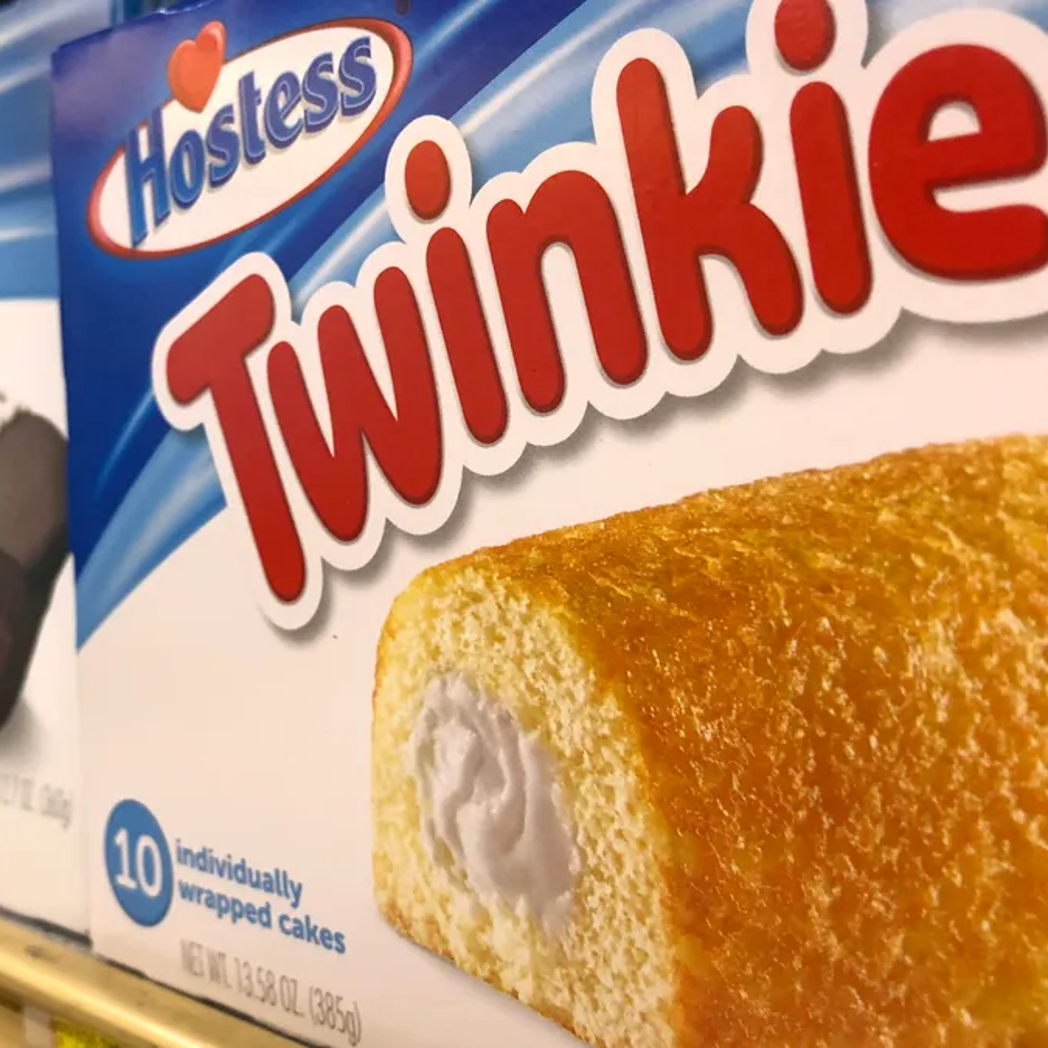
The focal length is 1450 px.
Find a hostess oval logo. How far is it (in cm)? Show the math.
Position in the image: (247, 135)
Endpoints: (90, 232), (404, 34)
Apparent size = √((404 − 90)² + (232 − 34)²) = 371 px
Actual size ≈ 5.7 cm
Depth = focal length × actual size / apparent size = 1450 × 5.7 / 371 = 22.3 cm
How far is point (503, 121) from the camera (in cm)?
19.6
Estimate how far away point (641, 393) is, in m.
0.18
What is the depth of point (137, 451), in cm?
23.8
